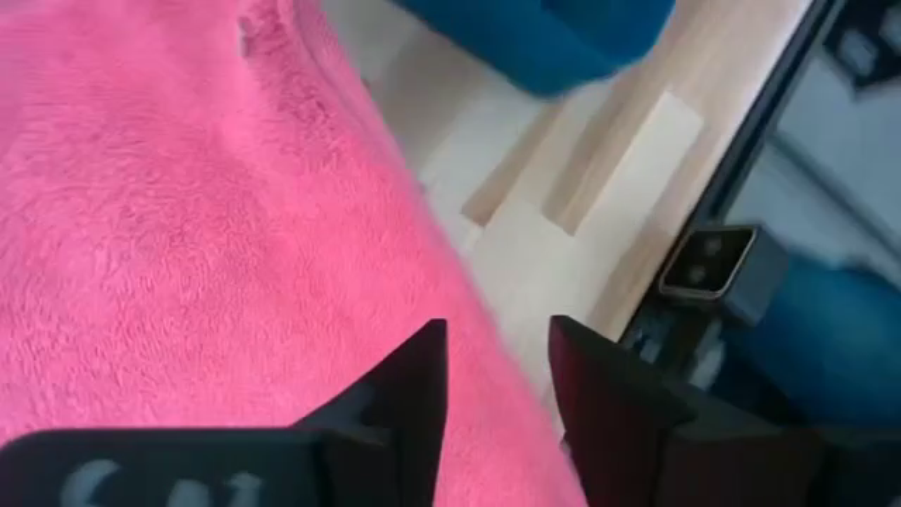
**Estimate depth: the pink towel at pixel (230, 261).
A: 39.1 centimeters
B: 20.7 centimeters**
B

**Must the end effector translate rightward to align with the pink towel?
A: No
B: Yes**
A

